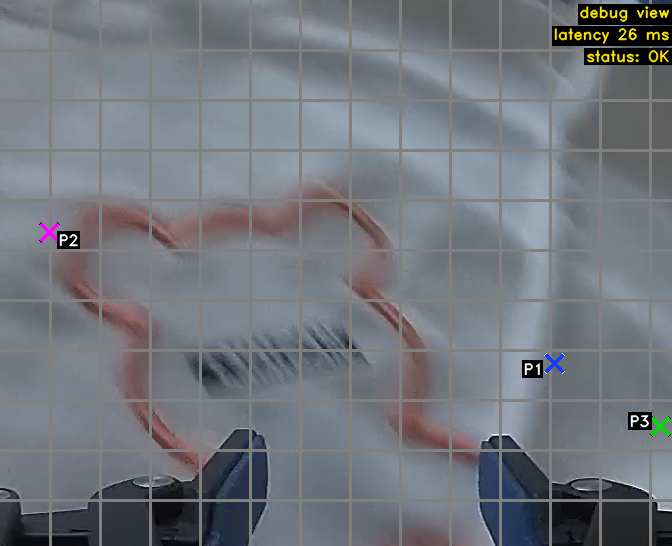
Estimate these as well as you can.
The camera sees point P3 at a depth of 241 mm.
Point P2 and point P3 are 209 mm apart.
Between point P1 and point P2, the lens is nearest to point P2.
